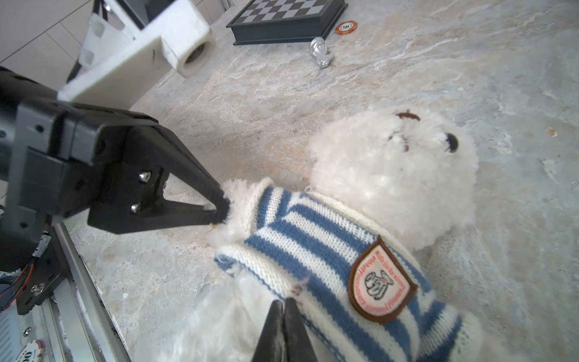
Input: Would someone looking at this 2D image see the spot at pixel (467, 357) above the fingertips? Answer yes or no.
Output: No
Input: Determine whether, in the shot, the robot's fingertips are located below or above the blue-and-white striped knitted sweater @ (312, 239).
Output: Below
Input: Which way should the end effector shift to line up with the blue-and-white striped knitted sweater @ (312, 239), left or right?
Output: Right
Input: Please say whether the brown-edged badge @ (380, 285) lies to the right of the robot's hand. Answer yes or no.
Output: Yes
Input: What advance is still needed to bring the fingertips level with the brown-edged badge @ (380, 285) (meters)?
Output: 0.010 meters
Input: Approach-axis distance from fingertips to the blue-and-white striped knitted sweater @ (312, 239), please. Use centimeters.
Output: 3.0 centimeters
